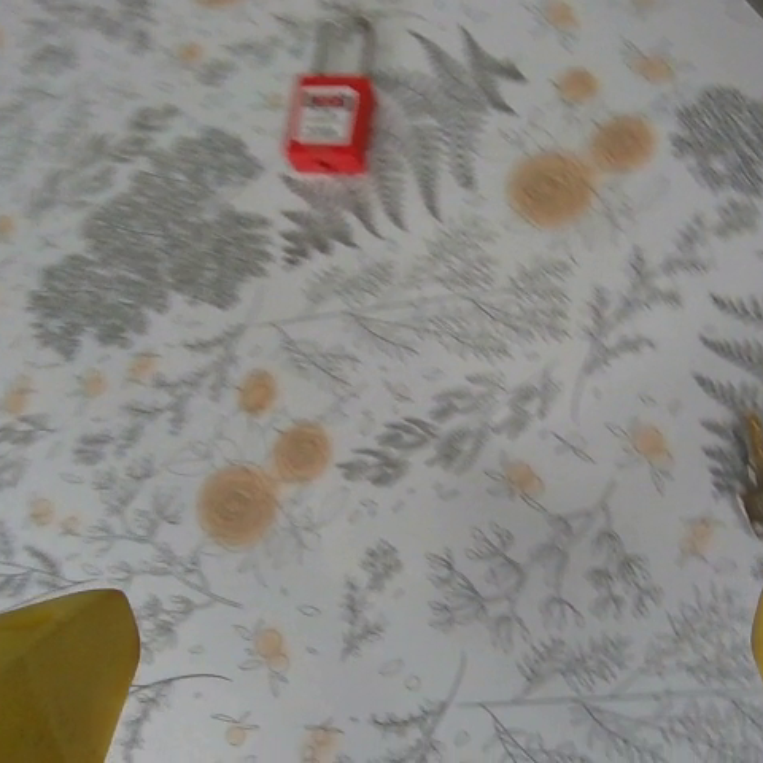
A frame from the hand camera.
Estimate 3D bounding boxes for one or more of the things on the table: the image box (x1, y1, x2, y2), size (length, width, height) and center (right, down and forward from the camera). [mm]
- red padlock: [286, 17, 375, 175], [75, 41, 20], [-22, -143, 323] mm

